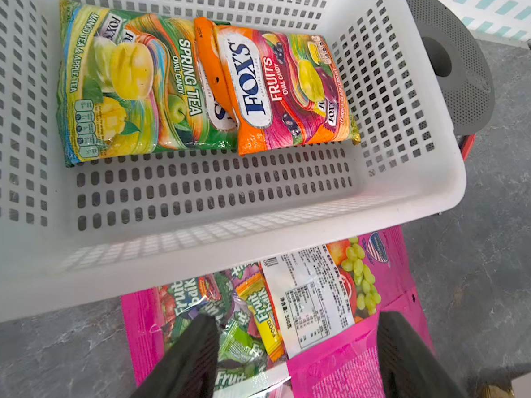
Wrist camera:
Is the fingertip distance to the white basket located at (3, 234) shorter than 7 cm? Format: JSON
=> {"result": false}
